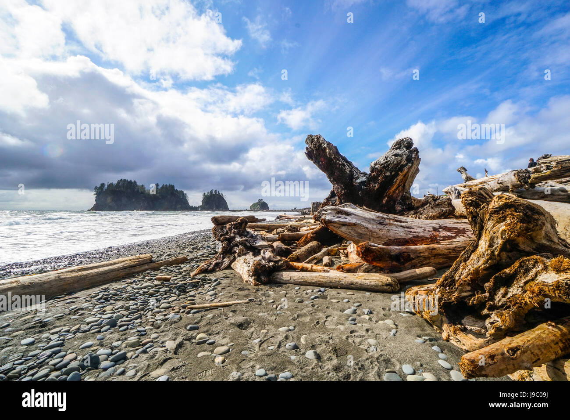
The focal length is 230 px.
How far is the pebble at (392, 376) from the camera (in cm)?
239.8
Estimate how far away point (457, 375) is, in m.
2.381
